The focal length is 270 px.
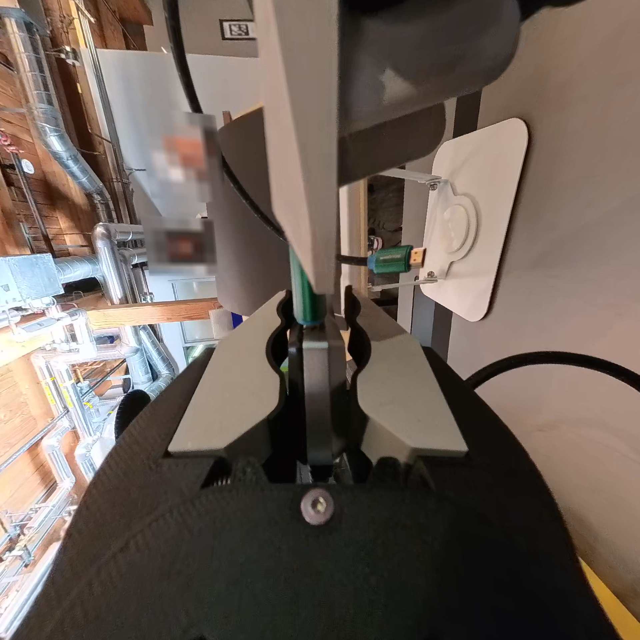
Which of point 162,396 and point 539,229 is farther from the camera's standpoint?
point 539,229

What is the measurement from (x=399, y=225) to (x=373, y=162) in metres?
2.10

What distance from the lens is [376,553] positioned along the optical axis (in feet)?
0.14

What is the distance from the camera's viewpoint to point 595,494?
23.6cm

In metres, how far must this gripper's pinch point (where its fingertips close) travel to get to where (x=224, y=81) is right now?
4.93

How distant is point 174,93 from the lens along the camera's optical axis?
11.887 feet

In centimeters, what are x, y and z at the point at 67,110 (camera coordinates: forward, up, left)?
(297.0, 232.1, 279.7)

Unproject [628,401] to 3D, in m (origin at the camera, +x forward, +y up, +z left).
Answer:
(0.206, -0.063, -0.237)

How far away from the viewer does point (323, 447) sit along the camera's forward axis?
7.9 cm

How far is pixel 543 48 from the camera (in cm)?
24.3

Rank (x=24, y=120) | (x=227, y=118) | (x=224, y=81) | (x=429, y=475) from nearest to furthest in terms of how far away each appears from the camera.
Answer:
(x=429, y=475) < (x=227, y=118) < (x=24, y=120) < (x=224, y=81)

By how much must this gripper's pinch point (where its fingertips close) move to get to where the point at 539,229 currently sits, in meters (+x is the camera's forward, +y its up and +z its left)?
(0.110, 0.073, -0.214)

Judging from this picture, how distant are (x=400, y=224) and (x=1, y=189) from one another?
10.523ft

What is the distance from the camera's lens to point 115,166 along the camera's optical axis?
355.3 cm

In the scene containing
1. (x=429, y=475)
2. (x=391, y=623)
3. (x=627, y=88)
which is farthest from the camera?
(x=627, y=88)

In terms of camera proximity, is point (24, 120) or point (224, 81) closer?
point (24, 120)

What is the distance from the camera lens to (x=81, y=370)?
3.22 metres

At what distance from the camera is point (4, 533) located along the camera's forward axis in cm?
232.7

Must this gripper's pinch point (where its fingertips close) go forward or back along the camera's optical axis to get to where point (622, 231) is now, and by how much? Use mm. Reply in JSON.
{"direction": "forward", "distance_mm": 49}

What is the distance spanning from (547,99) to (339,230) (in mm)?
217

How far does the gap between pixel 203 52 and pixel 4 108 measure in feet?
11.51

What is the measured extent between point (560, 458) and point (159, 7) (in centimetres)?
825.8

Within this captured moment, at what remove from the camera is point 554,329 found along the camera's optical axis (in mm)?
258

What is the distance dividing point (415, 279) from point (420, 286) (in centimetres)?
3.3

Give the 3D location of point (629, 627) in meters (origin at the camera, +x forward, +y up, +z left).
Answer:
(0.204, -0.234, -0.236)

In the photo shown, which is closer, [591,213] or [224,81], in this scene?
[591,213]

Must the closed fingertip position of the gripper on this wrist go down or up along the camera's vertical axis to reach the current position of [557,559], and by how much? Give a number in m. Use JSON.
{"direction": "down", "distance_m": 0.056}
